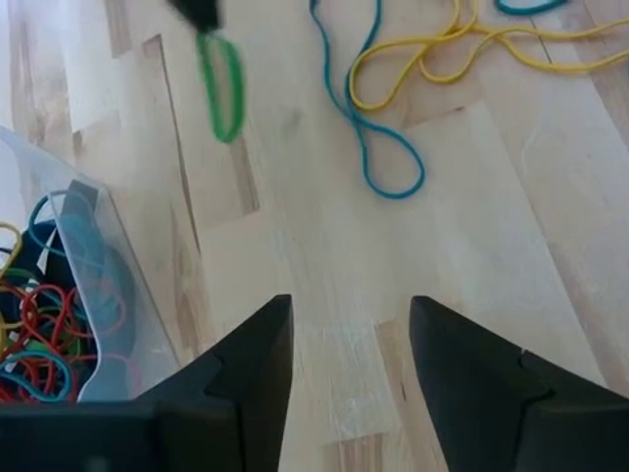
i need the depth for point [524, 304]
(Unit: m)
0.189 m.
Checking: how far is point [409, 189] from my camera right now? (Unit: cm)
21.7 cm.
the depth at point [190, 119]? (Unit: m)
0.274 m.
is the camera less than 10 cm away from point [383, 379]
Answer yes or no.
No.
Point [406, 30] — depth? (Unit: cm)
23.5 cm.
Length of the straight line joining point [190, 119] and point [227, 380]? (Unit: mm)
241 mm.
